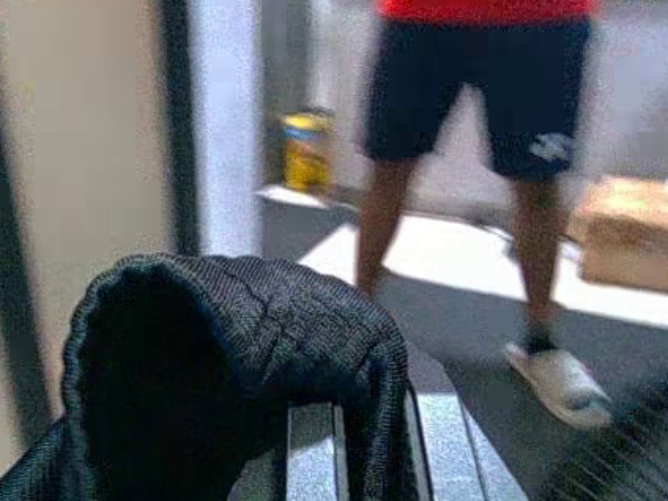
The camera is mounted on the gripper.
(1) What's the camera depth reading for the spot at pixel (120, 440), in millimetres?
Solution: 83 mm or so.
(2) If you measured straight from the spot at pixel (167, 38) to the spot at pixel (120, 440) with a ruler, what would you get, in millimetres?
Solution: Close to 974 mm.
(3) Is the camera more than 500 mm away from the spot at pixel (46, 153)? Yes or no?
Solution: Yes.
